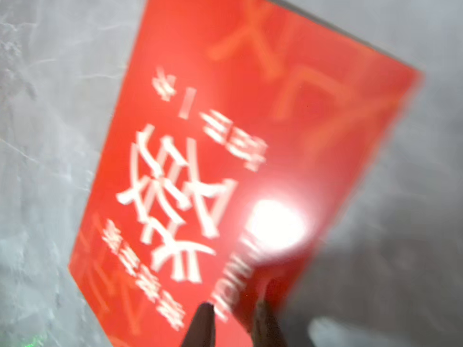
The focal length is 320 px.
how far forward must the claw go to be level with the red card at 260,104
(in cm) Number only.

2.6

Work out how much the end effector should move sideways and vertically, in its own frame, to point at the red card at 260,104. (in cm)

right by 0.7, then up by 5.4

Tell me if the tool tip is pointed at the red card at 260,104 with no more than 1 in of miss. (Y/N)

N

